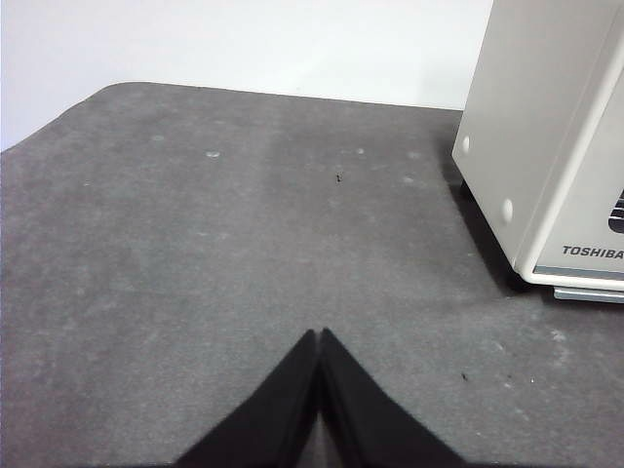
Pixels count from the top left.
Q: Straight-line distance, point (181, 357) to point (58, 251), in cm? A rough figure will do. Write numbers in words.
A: fifteen centimetres
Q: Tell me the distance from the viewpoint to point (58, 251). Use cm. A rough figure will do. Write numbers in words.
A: thirty-three centimetres
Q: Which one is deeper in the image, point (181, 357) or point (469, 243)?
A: point (469, 243)
